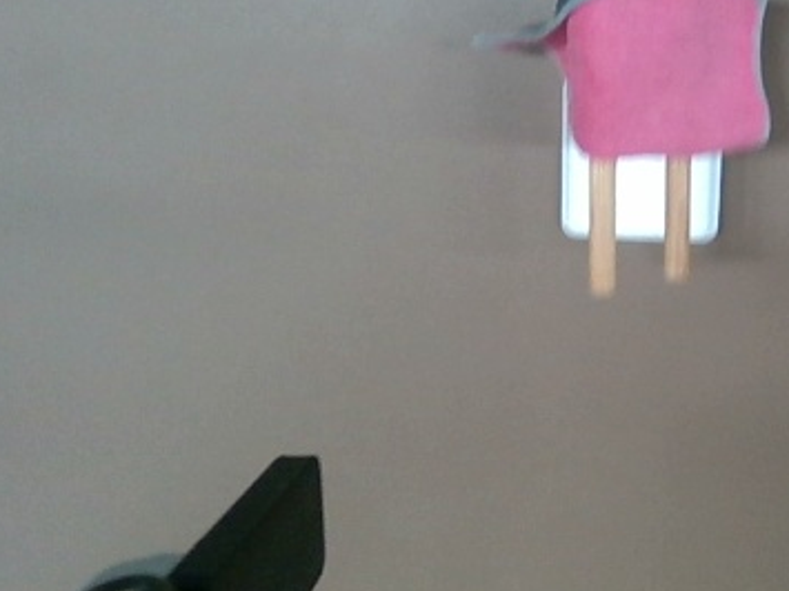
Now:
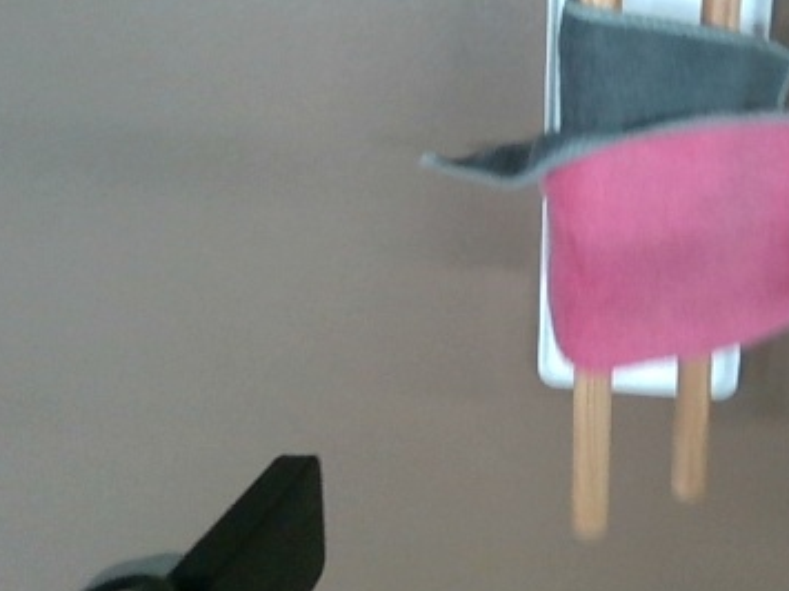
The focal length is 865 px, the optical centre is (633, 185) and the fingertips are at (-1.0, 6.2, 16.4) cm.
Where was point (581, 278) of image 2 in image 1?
[592, 88]
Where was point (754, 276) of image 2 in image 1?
[719, 99]
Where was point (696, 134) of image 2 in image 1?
out of view
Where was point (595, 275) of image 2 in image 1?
[602, 85]
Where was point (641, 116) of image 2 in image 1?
out of view
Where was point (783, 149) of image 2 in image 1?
[736, 8]
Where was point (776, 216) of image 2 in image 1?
[734, 56]
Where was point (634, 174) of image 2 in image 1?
[627, 11]
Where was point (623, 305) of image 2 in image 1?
[622, 109]
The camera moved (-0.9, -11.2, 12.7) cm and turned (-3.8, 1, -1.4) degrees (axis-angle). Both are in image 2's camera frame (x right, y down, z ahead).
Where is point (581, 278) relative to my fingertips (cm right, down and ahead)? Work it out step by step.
Same point in image 1: (592, 88)
Lens distortion: small
Corrected for the turn = (592, 88) rotated by (3.8, -1, 1.4) degrees = (579, 28)
Parallax in y = 28 - 278 = -250 px
Pixels from centre = 28 - 185 = -157 px
Depth = (focal length * move down - pixels from centre * move ahead) / parallax = (865 * (-11.2) - (-157) * 12.7) / (-250) = (-9688 - (-1993.9)) / (-250) = -7694.1 / (-250) = 30.8 cm
Right of the camera = (x - centre x) * depth / focal length = (581 - 633) * 30.8 / 865 = -1.9 cm
Down from the camera = (y - centre y) * depth / focal length = (278 - 185) * 30.8 / 865 = 3.3 cm
Offset = (right, down, depth) - fingertips = (-1.9, 3.3, 30.8) - (-1.0, 6.2, 16.4) = (-0.9, -2.9, 14.4) cm
Would closing now pinch that exact spot? no
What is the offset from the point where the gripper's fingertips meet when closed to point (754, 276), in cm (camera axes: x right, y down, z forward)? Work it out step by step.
Same point in image 1: (719, 99)
Lens distortion: small
Corrected for the turn = (719, 99) rotated by (3.8, -1, 1.4) degrees = (707, 43)
Parallax in y = 43 - 276 = -233 px
Pixels from centre = 43 - 185 = -142 px
Depth = (focal length * move down - pixels from centre * move ahead) / parallax = (865 * (-11.2) - (-142) * 12.7) / (-233) = (-9688 - (-1803.4)) / (-233) = -7884.6 / (-233) = 33.8 cm
Right of the camera = (x - centre x) * depth / focal length = (754 - 633) * 33.8 / 865 = 4.7 cm
Down from the camera = (y - centre y) * depth / focal length = (276 - 185) * 33.8 / 865 = 3.6 cm
Offset = (right, down, depth) - fingertips = (4.7, 3.6, 33.8) - (-1.0, 6.2, 16.4) = (5.7, -2.6, 17.4) cm
Would closing now pinch that exact spot? no
